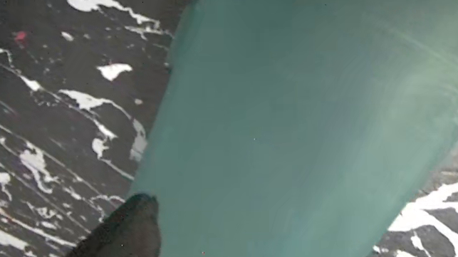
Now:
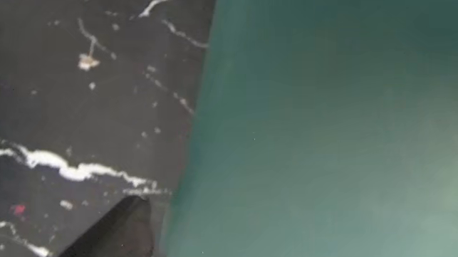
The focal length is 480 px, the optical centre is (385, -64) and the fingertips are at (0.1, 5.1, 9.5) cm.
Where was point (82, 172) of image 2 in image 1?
[89, 3]
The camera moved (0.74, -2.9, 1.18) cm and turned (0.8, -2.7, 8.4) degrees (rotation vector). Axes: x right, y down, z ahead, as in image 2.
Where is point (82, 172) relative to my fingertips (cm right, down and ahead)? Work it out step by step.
Same point in image 1: (89, 3)
Lens distortion: small, but non-square pixels can throw off triangulation
Depth by eye ≈ 13.4 cm
Right of the camera ≈ -8.5 cm
Down from the camera ≈ 6.2 cm
Offset = (right, down, depth) − fingertips = (-8.5, 6.2, 13.4) − (0.1, 5.1, 9.5) = (-8.6, 1.1, 3.9) cm
Would the fingertips close on that exact spot? no
